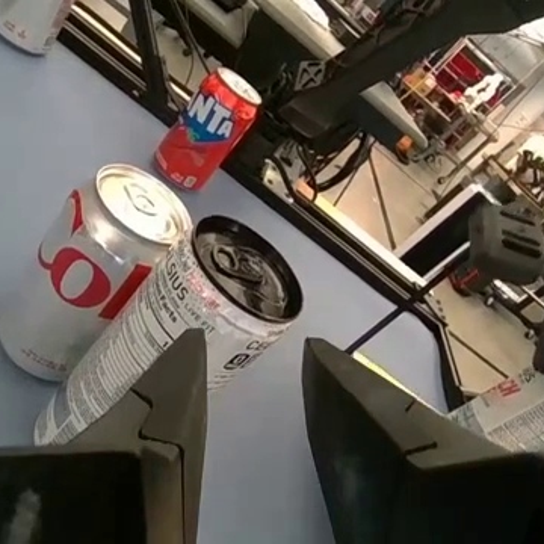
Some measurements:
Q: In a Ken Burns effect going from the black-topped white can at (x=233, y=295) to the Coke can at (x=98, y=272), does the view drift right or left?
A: left
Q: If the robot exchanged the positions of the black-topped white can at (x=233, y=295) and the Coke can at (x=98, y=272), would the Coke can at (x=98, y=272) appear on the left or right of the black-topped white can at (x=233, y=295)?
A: right
